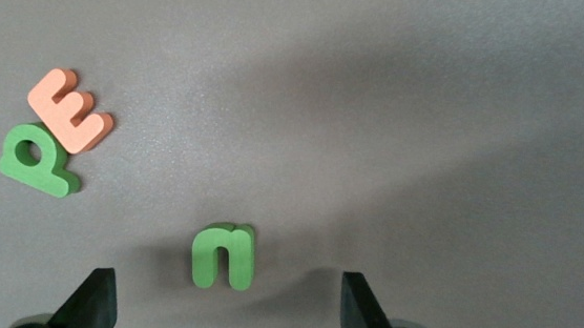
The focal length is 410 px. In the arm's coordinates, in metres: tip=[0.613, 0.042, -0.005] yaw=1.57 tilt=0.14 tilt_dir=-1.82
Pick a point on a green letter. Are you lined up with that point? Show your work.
Green letter: at (235, 239)
Where the gripper would land: (229, 291)
Gap right in the image ~ 0.005 m
Gap up in the image ~ 0.024 m
Image right, in the arm's axes = (cos(yaw), sin(yaw)) = (cos(1.57), sin(1.57)) = (0.001, 1.000)
Image up, in the arm's axes = (-sin(yaw), cos(yaw)) = (-1.000, 0.001)
Move = gap right * image right + gap up * image up = 0.005 * (0.001, 1.000) + 0.024 * (-1.000, 0.001) = (-0.024, 0.005) m
Target = tip + move = (0.613, 0.042) + (-0.024, 0.005) = (0.589, 0.047) m
Length of the move = sqrt((-0.024)**2 + 0.005**2) = 0.025 m
Lined up (within 0.02 m)? 0.025 >= 0.02, so no
